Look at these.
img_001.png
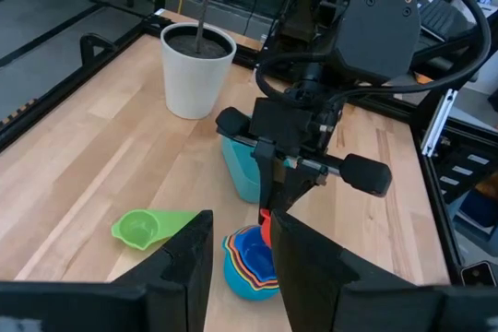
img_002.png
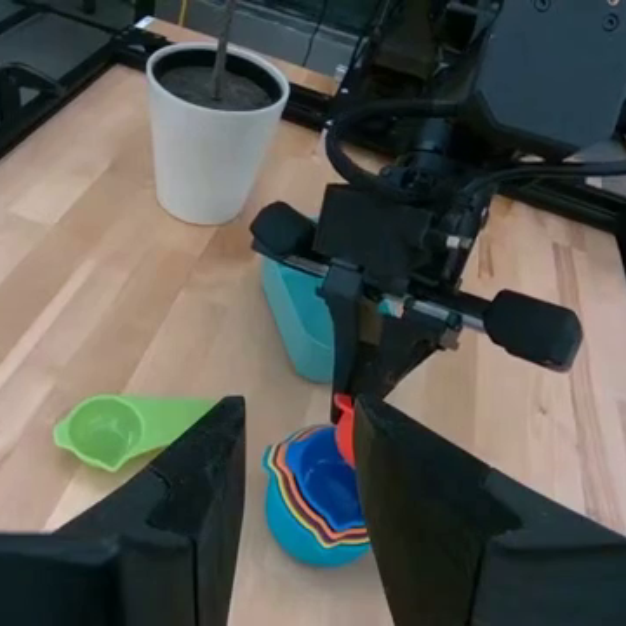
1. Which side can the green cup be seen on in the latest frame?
left
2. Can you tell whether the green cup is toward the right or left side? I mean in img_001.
left
